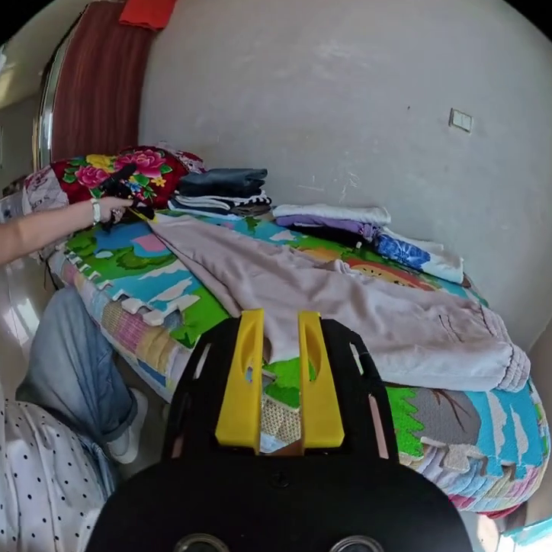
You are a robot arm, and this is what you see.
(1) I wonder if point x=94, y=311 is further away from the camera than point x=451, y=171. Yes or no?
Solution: no
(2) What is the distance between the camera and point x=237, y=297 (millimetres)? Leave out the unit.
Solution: 350
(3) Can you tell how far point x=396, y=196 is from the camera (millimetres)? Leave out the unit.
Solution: 922
